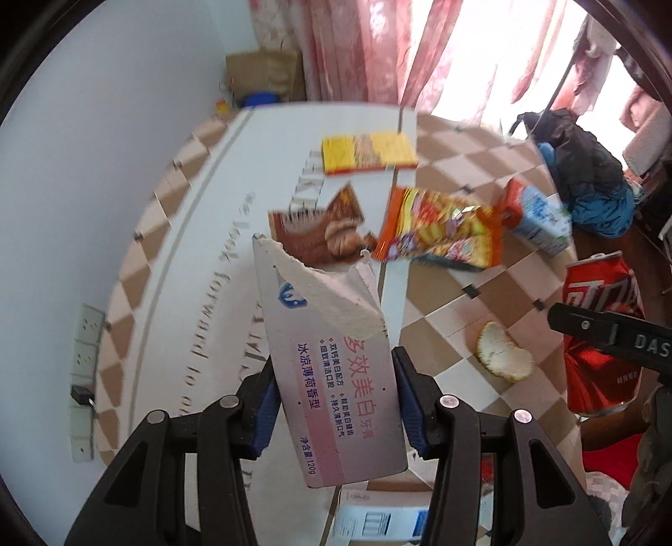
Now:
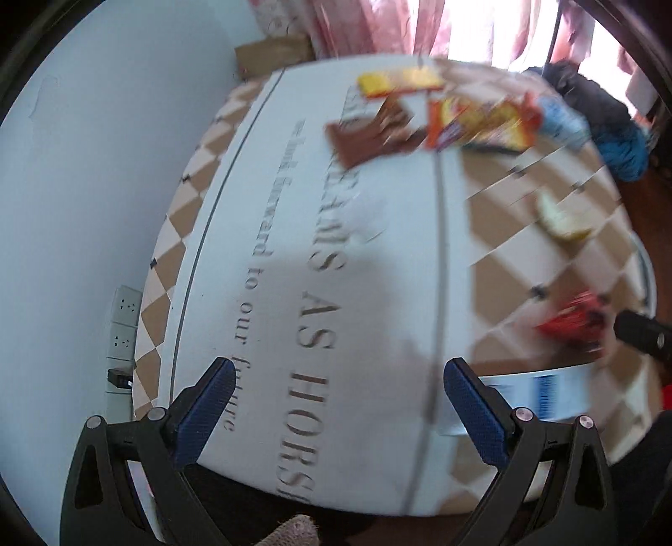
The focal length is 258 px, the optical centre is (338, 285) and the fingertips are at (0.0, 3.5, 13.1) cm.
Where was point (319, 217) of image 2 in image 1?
[249, 330]
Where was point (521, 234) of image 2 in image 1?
[453, 368]
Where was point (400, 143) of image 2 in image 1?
[343, 256]
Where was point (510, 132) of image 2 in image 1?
[475, 248]
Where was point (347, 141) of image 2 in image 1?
[288, 243]
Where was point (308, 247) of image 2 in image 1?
[237, 360]
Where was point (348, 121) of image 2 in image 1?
[296, 212]
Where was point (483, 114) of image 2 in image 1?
[445, 231]
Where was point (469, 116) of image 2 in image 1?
[430, 229]
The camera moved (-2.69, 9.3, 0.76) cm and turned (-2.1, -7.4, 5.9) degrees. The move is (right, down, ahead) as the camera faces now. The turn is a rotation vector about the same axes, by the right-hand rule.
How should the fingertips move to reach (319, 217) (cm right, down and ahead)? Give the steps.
In image 1: (249, 330)
Lens distortion: small
Corrected for the turn = (249, 330) rotated by (2.1, 7.4, -5.9) degrees = (290, 326)
Parallax in y = 326 − 217 = 109 px
Pixels from centre = 326 − 285 = 41 px
Depth = (focal length × move down − pixels from centre × move ahead) / parallax = (258 × 9.3 − 41 × 0.76) / 109 = (2399.4 − 31.16) / 109 = 2368.24 / 109 = 21.7 cm
Right of the camera = (x − centre x) × depth / focal length = (319 − 338) × 21.7 / 258 = -1.6 cm
Down from the camera = (y − centre y) × depth / focal length = (217 − 285) × 21.7 / 258 = -5.7 cm
Offset = (right, down, depth) − fingertips = (-1.6, -5.7, 21.7) − (0.0, 3.5, 13.1) = (-1.6, -9.2, 8.6) cm
Would the fingertips close on that exact spot? no
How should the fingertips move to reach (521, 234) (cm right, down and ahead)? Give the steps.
In image 1: (453, 368)
Lens distortion: too large to triangulate
Depth ≈ 16.8 cm
Right of the camera ≈ 14.9 cm
Down from the camera ≈ -4.1 cm
Offset = (right, down, depth) − fingertips = (14.9, -4.1, 16.8) − (0.0, 3.5, 13.1) = (14.9, -7.6, 3.7) cm
Would the fingertips close on that exact spot? no
